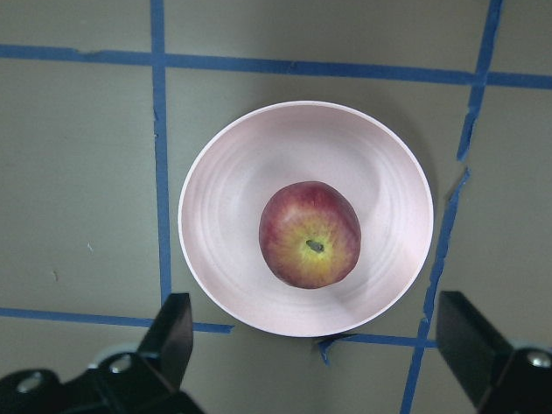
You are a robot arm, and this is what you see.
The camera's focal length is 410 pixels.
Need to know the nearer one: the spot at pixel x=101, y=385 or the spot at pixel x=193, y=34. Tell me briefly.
Should be the spot at pixel x=101, y=385.
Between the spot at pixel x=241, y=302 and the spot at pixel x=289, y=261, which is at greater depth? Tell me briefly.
Farther: the spot at pixel x=241, y=302
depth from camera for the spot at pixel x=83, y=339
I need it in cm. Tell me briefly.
Roughly 40 centimetres.
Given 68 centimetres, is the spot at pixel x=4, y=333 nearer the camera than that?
yes
